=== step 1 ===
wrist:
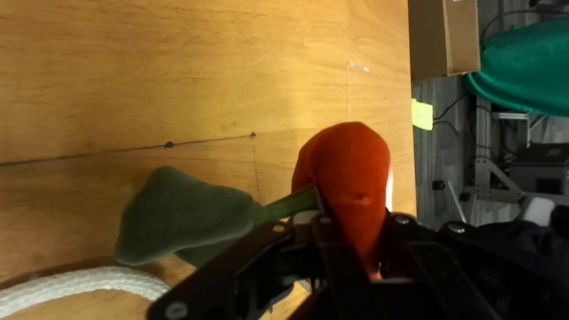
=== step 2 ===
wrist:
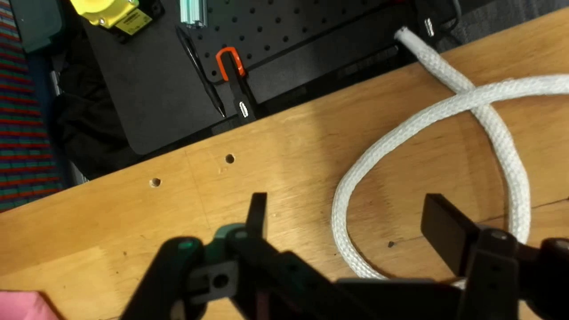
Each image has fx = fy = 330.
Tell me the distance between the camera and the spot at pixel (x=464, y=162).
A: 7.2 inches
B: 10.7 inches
B
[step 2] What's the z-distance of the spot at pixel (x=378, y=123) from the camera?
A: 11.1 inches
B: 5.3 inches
A
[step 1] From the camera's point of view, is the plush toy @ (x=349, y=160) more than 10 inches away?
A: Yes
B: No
B
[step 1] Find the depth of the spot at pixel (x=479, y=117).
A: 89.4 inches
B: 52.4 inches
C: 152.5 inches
A
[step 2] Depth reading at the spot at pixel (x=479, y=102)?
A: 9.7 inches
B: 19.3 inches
A
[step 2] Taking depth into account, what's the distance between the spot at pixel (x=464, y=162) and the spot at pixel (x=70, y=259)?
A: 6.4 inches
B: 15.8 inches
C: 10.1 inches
B
